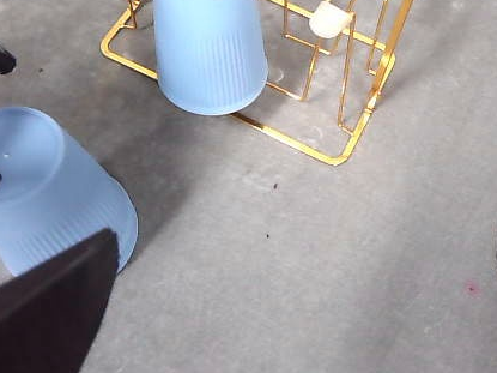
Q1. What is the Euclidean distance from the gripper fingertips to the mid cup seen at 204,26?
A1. ~225 millimetres.

